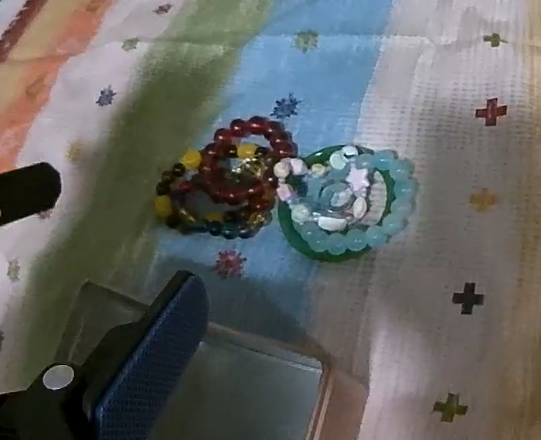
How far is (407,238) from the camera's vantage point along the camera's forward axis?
250mm

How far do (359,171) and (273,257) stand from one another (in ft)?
0.234

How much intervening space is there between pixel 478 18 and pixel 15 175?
302mm

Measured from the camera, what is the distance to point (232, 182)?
312mm

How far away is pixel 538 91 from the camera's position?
24.9 cm

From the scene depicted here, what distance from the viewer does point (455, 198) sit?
24.7 centimetres

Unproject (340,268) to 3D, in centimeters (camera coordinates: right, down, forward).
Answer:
(3.8, 2.7, 26.1)

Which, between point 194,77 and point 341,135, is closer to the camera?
point 341,135

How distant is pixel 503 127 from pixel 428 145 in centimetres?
4.6

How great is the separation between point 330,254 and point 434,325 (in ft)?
0.236

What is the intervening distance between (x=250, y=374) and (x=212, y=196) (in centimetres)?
14.8

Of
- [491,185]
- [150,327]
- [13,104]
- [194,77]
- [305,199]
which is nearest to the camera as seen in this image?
[150,327]

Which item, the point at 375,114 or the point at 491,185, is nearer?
the point at 491,185

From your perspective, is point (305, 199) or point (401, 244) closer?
point (401, 244)

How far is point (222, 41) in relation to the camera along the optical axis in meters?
0.385

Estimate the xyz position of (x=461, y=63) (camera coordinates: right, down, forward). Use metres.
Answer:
(0.123, -0.103, 0.281)

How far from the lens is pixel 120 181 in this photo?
1.159 ft

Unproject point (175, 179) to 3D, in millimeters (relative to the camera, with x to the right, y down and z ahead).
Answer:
(-67, -26, 328)

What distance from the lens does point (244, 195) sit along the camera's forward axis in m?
0.302

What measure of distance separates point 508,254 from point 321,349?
0.110m

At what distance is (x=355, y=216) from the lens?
0.867 ft

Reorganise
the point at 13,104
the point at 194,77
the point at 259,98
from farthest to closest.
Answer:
the point at 13,104 → the point at 194,77 → the point at 259,98

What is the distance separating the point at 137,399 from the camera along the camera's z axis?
88 millimetres
